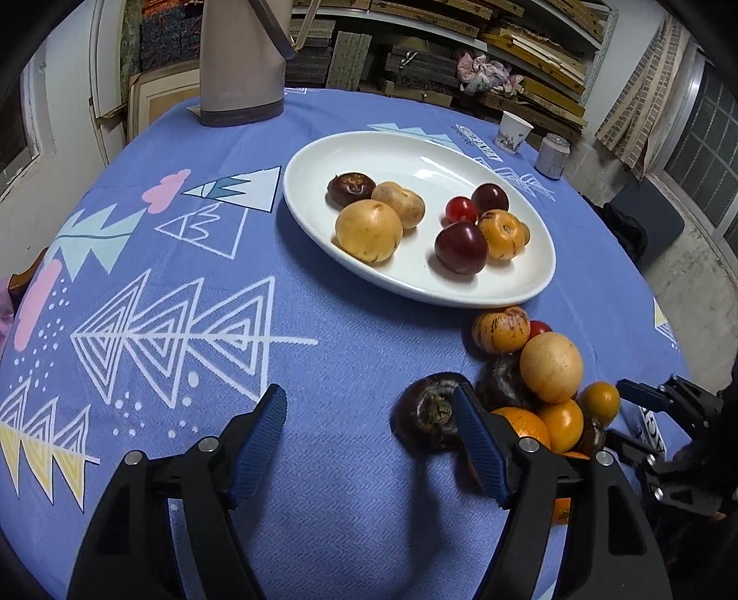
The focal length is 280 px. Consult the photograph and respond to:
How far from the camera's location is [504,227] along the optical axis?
212 mm

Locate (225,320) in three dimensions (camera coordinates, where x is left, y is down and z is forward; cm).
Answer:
(9.0, 0.4, 16.2)

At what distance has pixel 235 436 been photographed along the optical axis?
3.10 inches

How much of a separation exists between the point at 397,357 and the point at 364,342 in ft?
0.074

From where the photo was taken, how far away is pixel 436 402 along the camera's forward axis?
13.8 centimetres

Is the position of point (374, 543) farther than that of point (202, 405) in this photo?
No

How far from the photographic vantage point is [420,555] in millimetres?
105

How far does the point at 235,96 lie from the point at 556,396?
1.742 feet

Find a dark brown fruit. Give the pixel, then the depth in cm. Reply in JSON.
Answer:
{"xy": [427, 416], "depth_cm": 13.4}

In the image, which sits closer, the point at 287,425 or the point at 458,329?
the point at 287,425

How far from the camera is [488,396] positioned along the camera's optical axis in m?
0.153

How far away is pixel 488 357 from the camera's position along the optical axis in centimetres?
18.2

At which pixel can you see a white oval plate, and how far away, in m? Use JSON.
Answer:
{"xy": [392, 153], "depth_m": 0.297}

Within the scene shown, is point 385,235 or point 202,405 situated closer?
point 202,405

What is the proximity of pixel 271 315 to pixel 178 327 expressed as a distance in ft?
0.209

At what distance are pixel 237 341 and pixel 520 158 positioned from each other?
63.4cm

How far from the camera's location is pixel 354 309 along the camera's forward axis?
0.610ft

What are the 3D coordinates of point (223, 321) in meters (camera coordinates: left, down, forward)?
(0.092, 0.005, 0.161)

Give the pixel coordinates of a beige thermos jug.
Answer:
[240,65]

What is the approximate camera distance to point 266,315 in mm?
170
